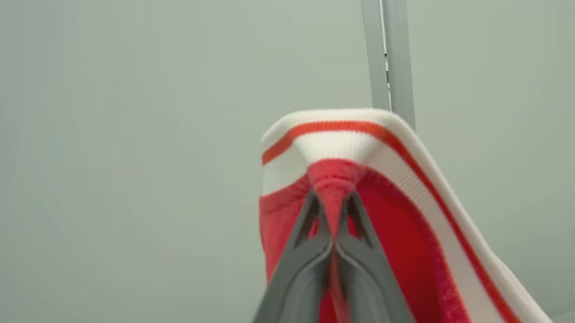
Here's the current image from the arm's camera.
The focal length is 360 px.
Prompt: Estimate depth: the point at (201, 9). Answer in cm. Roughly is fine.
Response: 53

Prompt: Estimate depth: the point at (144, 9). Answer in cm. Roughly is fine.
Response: 52

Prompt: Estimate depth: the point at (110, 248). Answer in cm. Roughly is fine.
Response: 57

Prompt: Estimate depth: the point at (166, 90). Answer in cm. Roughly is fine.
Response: 54

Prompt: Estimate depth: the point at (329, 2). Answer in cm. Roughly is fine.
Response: 56

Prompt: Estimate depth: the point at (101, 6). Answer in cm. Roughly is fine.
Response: 51

